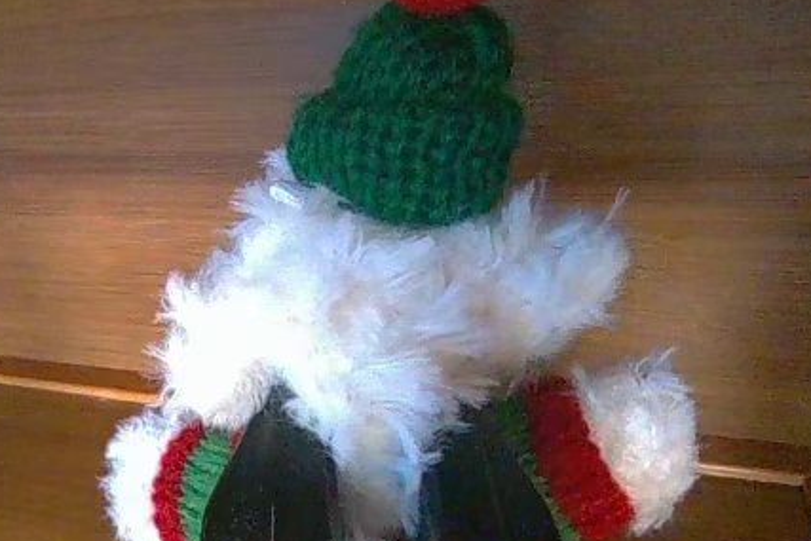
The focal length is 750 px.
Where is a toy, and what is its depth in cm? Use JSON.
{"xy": [411, 295], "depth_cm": 9.5}
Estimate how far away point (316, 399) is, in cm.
9.1
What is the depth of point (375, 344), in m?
0.09
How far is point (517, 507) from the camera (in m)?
0.08
